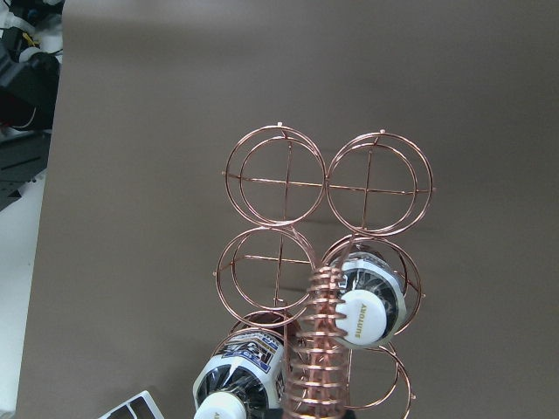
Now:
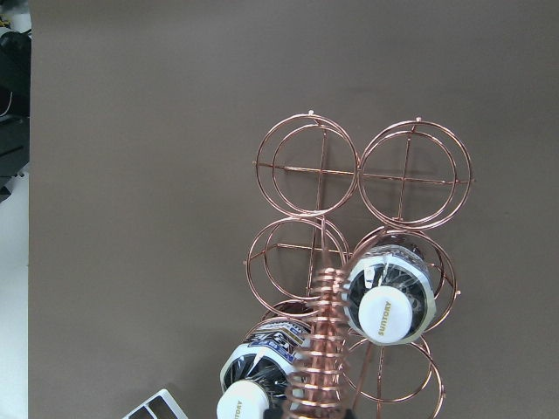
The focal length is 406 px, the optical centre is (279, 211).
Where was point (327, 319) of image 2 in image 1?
moved
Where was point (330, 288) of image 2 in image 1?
moved
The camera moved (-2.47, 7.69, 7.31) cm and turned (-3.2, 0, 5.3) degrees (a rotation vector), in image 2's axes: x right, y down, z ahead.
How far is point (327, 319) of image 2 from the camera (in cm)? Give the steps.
Match in image 1: it moved, so can't triangulate
Estimated depth: about 29.6 cm
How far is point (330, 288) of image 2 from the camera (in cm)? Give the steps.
Match in image 1: it moved, so can't triangulate
Estimated depth: about 30.2 cm
